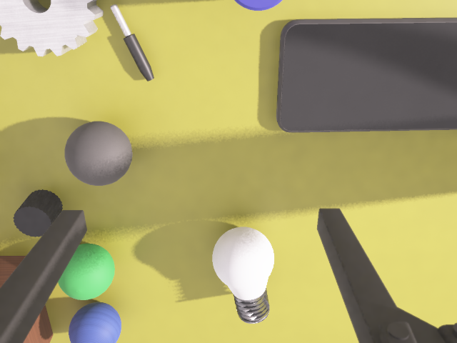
To line the gripper up with the ball seen at (95,324), it needs to move 0.09 metres to the left.
With the gripper as reference, the bulb seen at (245,270) sits to the right.
To line the gripper up with the phone seen at (368,75), it needs to move 0.09 metres to the right.
In the photo, the cap seen at (38,213) is found to the left of the gripper.
Measured from the fingertips, the ball seen at (98,153) is 0.10 metres away.
Along the tool axis, the phone seen at (368,75) sits beyond the tool tip by 0.11 metres.
In the end effector's own frame, reaching the plug seen at (133,46) takes a move of 0.04 metres to the left, 0.05 metres up and 0.11 metres forward.
Measured from the fingertips, the ball seen at (88,272) is 0.16 metres away.
